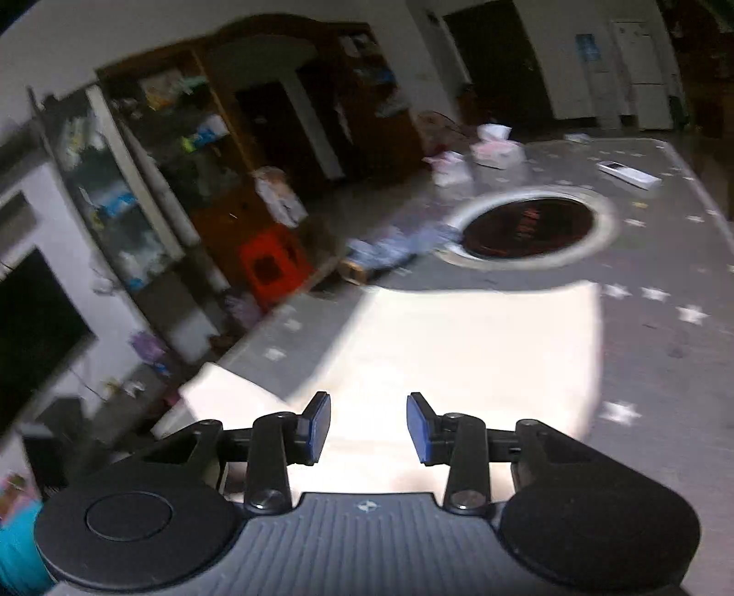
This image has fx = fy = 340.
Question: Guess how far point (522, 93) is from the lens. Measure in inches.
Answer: around 135.5 in

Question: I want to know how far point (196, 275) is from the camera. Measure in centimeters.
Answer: around 178.6 cm

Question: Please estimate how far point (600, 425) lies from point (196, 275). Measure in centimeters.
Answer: around 198.7 cm

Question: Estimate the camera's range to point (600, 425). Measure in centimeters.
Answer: around 19.8 cm

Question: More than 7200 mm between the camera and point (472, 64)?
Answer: no

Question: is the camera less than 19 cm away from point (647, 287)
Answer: no

